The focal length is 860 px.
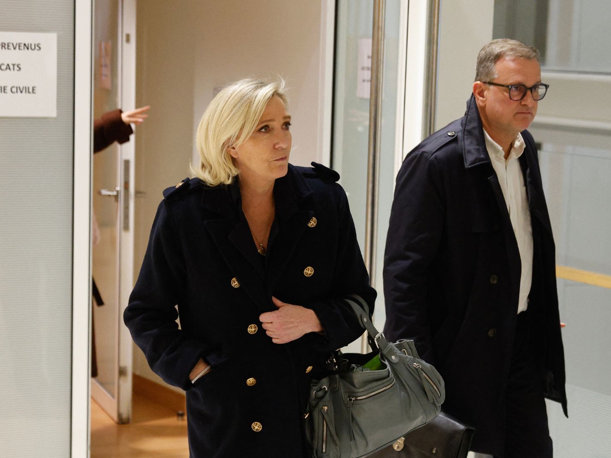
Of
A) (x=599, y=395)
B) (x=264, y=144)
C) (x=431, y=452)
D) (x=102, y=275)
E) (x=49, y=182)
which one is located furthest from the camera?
(x=102, y=275)

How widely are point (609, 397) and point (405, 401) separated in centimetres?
184

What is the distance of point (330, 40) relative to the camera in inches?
144

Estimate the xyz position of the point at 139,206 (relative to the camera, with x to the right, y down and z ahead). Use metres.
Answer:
(-0.94, -0.13, 4.94)

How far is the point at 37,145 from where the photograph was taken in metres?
2.88

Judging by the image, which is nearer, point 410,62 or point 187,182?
point 187,182

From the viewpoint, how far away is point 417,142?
3.63m

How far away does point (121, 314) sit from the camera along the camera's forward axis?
449 cm

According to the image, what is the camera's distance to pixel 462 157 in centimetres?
245

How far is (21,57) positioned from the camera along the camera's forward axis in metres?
2.82

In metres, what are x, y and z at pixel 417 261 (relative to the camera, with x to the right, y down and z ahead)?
(0.31, 0.09, 2.35)

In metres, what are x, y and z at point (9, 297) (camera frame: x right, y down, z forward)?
(-0.98, 0.22, 2.89)

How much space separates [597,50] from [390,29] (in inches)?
160

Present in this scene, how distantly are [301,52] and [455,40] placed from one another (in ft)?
2.42

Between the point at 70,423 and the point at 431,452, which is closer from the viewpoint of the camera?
the point at 431,452

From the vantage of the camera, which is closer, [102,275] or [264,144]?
[264,144]

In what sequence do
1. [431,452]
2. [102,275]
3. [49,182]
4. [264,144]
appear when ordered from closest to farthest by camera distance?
[264,144] → [431,452] → [49,182] → [102,275]

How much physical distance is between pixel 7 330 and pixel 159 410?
6.54ft

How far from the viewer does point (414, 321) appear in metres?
2.34

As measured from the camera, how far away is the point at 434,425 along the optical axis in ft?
7.28

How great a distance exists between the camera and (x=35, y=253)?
2906 mm

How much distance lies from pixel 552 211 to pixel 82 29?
11.1 feet

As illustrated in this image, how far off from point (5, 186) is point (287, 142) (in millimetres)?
1386
